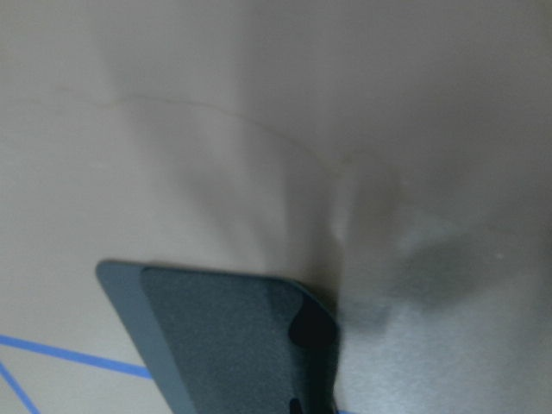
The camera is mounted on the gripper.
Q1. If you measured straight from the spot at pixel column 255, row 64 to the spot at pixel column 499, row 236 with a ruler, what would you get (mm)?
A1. 80 mm

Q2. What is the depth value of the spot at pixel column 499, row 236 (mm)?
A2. 109 mm

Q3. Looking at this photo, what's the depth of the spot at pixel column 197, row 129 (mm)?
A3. 114 mm

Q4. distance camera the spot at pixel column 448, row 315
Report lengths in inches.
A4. 5.1 in

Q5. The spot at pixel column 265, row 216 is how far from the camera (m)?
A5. 0.126 m

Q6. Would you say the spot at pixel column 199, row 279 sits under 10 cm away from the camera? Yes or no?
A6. no

